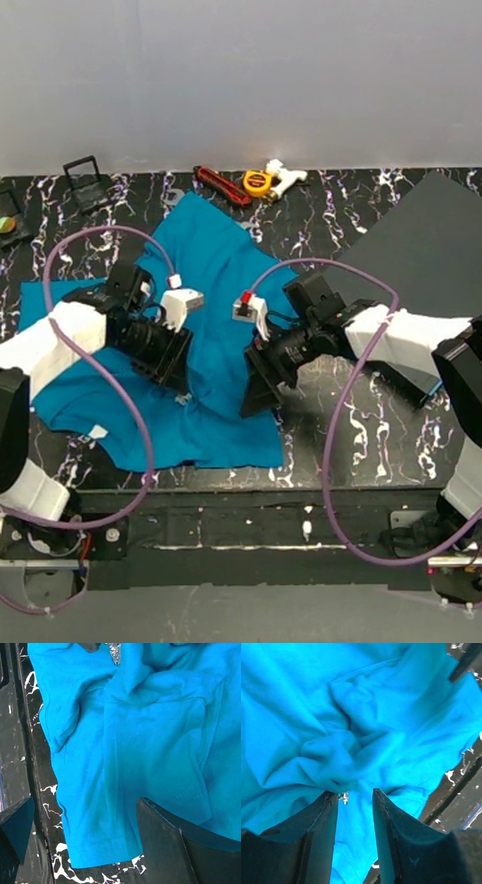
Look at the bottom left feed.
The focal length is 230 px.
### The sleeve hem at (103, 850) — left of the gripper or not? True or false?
false

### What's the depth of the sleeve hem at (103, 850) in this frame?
~20.7cm

